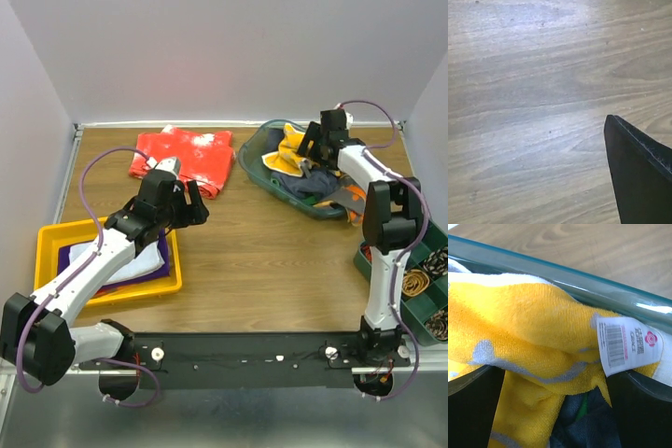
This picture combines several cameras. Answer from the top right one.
The actual distance between the point at 653,212 and the point at 450,107 is close to 0.220 meters.
The z-distance from the camera to the point at 450,107 is 0.282 meters.
The distance between the lens and the point at 624,128 is 0.128 meters.
Between the point at 498,49 and the point at 587,185, the distance is 0.161 meters.
The point at 518,157 is at a depth of 0.317 meters.
From the lens, the point at 605,84 is about 0.350 meters away.
